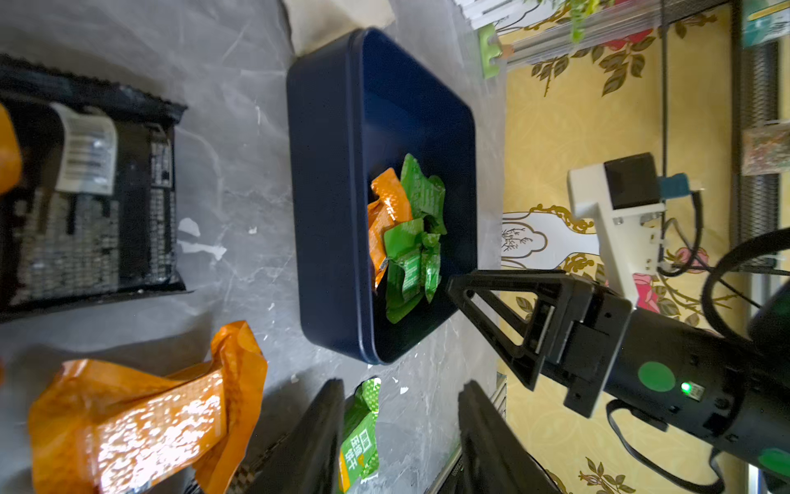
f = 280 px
Vertical direction of the green packet from the box at pixel column 325, row 171 in the frame: down
Sideways direction for the green packet to reach alignment with the gripper, in image terms: right.
In the image, the sideways direction toward the box at pixel column 325, row 171 for the gripper is left.
